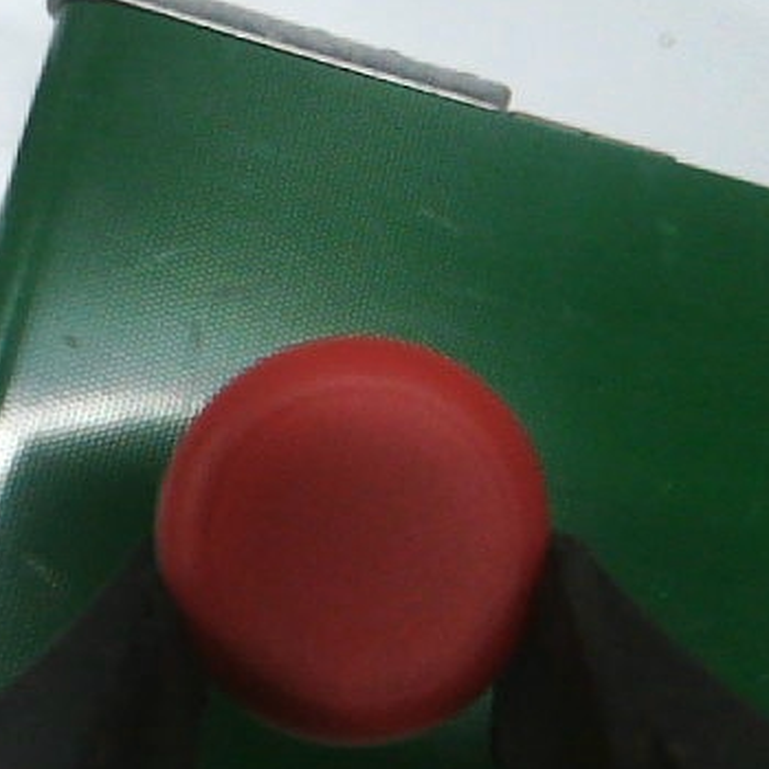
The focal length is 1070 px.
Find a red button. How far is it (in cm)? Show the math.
Location: (354, 521)
Opposite edges: (274, 357), (448, 715)
Size in pixels = sqrt((448 - 274)^2 + (715 - 357)^2) = 398 px
True size: about 4.1 cm
Distance from the camera = focal length * true size / size in pixels = 1070 * 4.1 / 398 = 11.0 cm
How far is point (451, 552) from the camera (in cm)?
11.2
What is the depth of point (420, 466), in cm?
11.2
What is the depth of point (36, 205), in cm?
17.5
